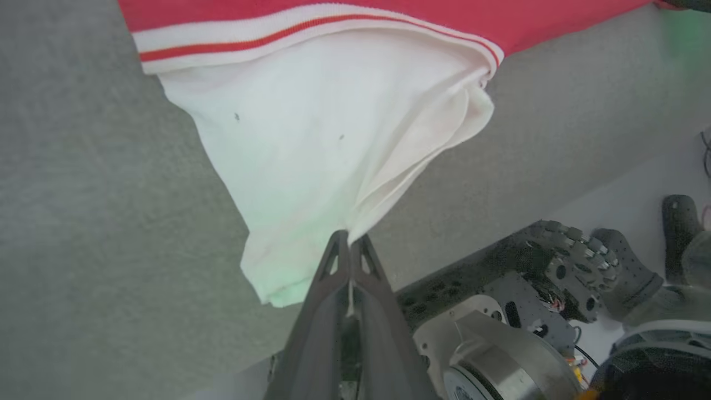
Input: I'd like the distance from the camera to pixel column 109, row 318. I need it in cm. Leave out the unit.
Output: 13.5
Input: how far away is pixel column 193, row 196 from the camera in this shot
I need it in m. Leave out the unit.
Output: 0.138
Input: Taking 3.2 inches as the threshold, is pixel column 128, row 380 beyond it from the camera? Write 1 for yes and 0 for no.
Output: 1
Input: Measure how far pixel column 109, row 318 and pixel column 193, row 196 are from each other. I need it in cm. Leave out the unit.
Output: 7.7
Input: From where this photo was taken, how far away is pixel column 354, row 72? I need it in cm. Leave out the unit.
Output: 15.1
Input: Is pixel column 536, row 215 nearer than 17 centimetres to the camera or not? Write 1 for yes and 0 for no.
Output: 0
